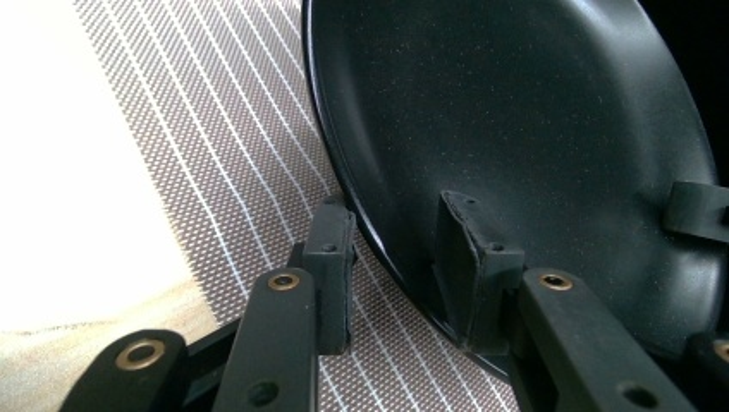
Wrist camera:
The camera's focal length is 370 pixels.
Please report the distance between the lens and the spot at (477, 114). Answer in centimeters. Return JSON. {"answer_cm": 15.2}
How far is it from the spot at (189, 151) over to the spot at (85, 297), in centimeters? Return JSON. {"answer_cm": 6.3}
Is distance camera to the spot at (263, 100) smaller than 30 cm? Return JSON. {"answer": true}
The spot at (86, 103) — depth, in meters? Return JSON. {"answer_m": 0.137}
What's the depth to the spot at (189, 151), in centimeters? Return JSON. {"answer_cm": 14.7}
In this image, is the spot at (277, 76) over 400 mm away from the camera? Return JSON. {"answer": false}
